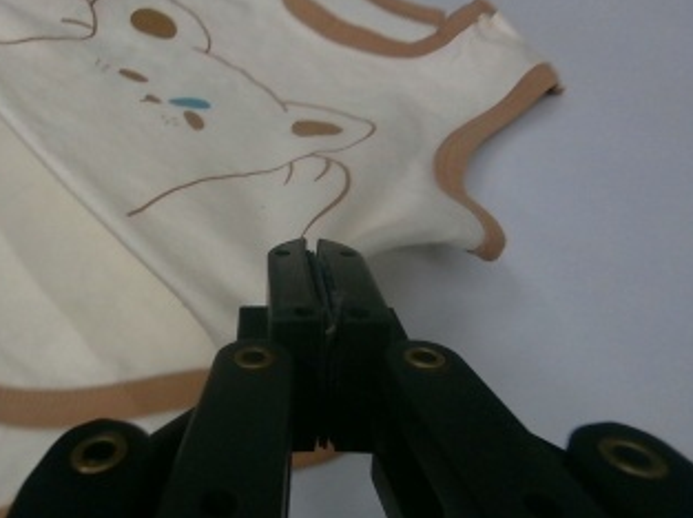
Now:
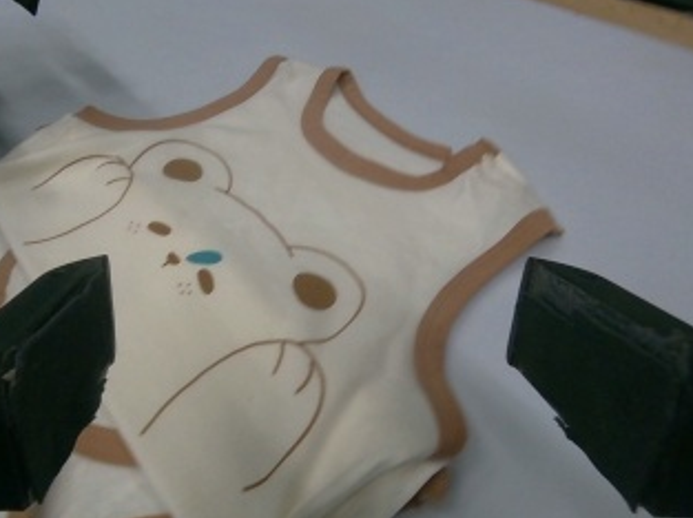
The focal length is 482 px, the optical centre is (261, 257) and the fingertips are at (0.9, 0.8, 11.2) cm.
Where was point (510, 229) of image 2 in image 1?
[514, 84]
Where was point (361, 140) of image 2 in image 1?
[348, 8]
